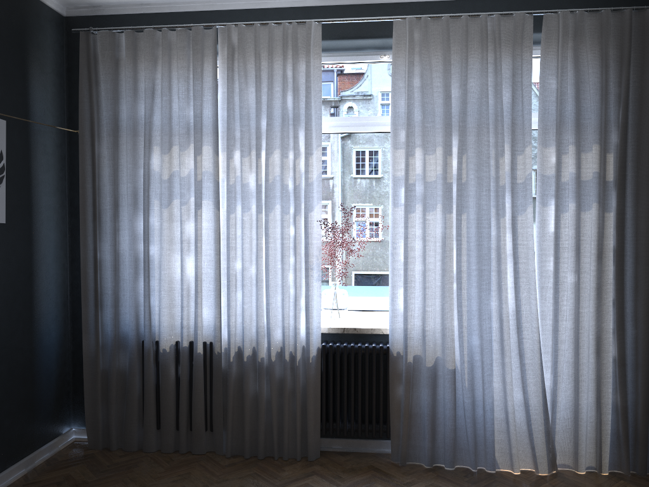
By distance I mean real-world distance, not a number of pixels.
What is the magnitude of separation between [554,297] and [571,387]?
1.87 feet

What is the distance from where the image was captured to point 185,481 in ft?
10.8

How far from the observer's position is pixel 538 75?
12.3 ft

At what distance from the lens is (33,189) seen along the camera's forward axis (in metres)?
3.53

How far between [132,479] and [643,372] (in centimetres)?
311

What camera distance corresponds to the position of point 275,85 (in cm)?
356

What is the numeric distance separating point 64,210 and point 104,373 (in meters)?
1.15

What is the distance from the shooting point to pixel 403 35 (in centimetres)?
347

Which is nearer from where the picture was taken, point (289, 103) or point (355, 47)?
point (289, 103)

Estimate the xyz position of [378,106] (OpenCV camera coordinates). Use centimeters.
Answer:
(37, -101, 388)

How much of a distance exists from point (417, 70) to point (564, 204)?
3.96ft

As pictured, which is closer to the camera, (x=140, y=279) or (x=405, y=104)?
(x=405, y=104)

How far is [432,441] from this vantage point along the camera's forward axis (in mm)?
3496

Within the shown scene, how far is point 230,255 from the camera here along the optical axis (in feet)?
11.7

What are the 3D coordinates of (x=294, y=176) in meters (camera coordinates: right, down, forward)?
(-0.19, -0.47, 3.52)

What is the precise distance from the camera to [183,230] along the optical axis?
12.0ft

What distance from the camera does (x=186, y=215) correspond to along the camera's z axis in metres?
3.66

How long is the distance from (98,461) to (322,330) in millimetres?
1655

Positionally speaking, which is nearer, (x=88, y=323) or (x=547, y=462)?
(x=547, y=462)

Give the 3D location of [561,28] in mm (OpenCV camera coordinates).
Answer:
(1406, -1324, 3328)

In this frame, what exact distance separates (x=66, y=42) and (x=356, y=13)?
2004 mm
